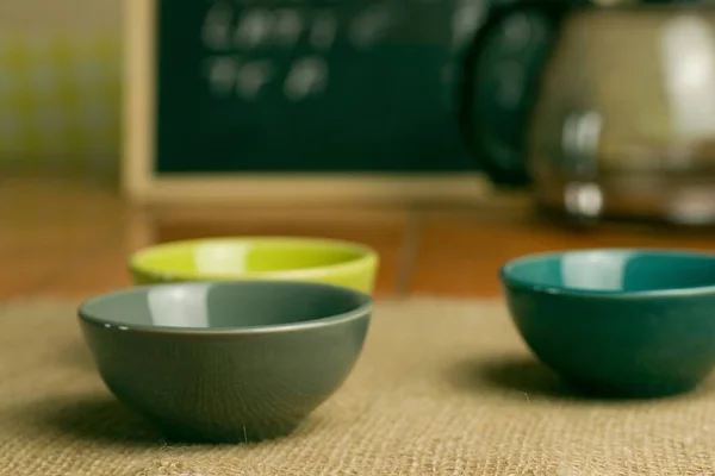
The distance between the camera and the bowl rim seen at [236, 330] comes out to 70.4 centimeters.
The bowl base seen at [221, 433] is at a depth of 72.9 centimeters.
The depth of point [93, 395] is 82.0 centimeters.
